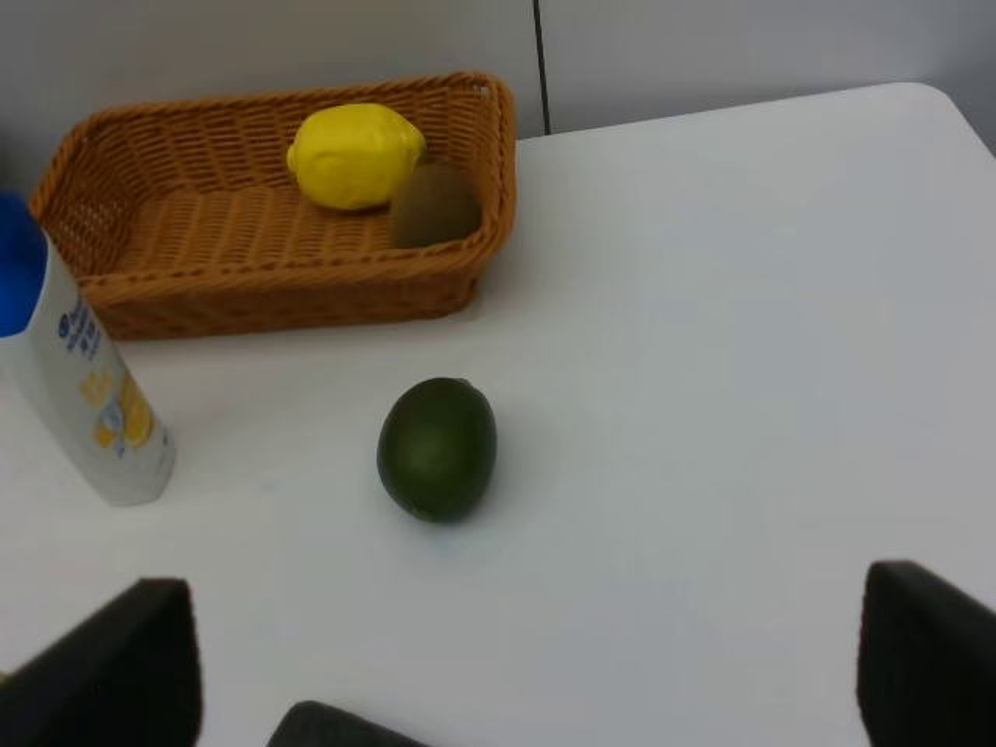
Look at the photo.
Q: I'd like the distance from the camera to the white bottle. (Unit: centimetres) Format: JSON
A: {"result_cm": 42.1}
Q: Quick sanity check: is the kiwi closer than 90 cm to the end effector tips? Format: JSON
A: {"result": true}
Q: Give me the depth of the lime. (Unit: centimetres) Format: JSON
A: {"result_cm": 43.0}
Q: Estimate the left/right move needed to align the gripper with the orange-tan basket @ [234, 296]. (Unit: centimetres) Format: JSON Use signs: + is right.
A: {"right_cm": -13.5}
Q: Identify whether the white bottle is left or right of the gripper in the image. Format: JSON
A: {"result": "left"}
Q: In the approach direction, what's the distance between the fingertips and the orange-tan basket? (Unit: centimetres) Format: JSON
A: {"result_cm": 39.6}
